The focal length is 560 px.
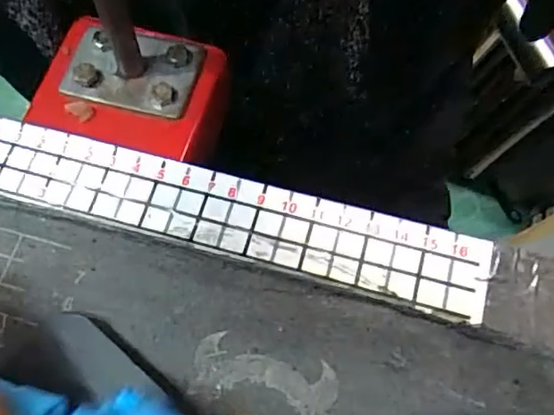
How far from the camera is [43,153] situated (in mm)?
213

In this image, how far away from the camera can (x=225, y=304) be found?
0.189 m

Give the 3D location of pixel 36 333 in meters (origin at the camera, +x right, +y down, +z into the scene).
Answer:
(-0.083, 0.043, 0.184)

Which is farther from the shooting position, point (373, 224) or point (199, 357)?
point (373, 224)

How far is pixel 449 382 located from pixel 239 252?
8.1 cm

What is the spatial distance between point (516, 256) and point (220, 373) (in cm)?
10.9

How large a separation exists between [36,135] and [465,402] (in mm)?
183

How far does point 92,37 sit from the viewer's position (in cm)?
26.4

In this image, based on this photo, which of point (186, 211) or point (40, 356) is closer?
point (40, 356)

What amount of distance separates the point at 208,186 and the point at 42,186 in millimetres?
64

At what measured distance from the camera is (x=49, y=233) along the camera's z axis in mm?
200

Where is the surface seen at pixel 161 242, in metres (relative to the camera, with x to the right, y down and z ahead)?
(-0.042, 0.013, 0.200)

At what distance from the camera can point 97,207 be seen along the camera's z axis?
20.5cm

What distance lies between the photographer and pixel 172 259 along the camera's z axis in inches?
7.76

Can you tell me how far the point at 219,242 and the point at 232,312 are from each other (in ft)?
0.088

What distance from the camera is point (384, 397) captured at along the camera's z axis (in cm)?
17.9

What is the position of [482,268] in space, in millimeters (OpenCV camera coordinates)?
(70, 21, 199)

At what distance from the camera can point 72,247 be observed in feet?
0.648

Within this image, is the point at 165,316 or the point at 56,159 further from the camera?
the point at 56,159

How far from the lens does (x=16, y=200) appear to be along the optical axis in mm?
205
